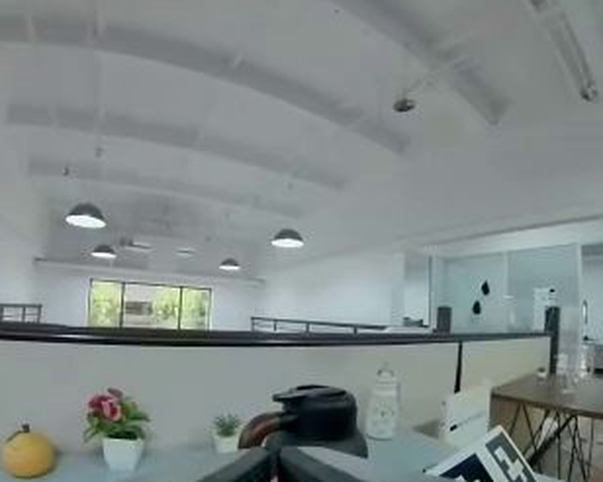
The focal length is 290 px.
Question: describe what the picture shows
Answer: A wide view from a gripper camera of a bright office with a white ceiling, with a desk of small items against a low partition in front.

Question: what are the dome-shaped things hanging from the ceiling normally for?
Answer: They're pendant lamps, used to light the room.

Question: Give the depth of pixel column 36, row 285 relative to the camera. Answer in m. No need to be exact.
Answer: 4.4 meters

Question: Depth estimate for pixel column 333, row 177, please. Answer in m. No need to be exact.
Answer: 5.4 meters

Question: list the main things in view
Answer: kettle, potted plants, orange pumpkin-like object, white canister, marker board, hanging lamps, wooden table

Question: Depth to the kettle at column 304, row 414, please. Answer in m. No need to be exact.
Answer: 0.3 meters

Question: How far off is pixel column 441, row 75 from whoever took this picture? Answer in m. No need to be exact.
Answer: 2.7 meters

